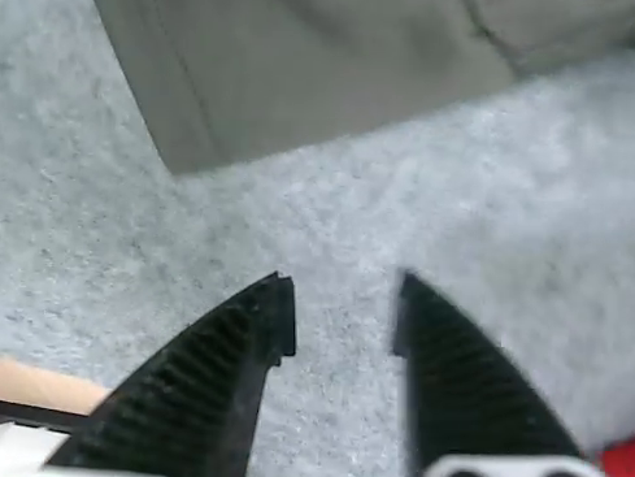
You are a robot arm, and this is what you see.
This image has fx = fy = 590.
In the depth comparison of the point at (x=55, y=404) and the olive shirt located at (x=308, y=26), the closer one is the olive shirt located at (x=308, y=26).
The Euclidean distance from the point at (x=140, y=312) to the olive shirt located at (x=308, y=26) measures 12.0cm.
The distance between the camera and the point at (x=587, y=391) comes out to 21.6cm.
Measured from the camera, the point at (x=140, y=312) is 21.7cm away.
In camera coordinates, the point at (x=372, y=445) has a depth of 24.4cm.
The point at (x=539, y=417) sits 8.9cm from the camera.
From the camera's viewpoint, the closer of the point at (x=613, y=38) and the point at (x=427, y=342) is the point at (x=427, y=342).
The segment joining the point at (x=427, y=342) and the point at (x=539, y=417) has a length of 2.5cm.
